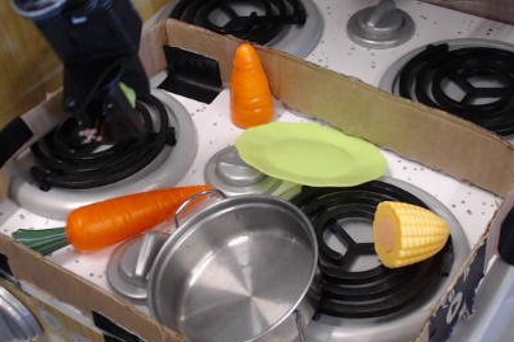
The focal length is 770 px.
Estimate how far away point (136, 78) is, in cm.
50.5
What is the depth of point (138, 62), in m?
0.496
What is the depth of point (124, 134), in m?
0.494
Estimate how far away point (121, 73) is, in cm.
50.1
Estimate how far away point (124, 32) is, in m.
0.430
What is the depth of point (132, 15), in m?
0.444
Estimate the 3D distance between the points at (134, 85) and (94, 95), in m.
0.065
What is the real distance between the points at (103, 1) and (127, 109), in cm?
7.6
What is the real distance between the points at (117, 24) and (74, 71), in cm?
4.2
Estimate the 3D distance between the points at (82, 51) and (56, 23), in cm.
2.3
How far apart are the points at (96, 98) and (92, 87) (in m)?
0.018
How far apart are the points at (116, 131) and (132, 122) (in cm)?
2.1
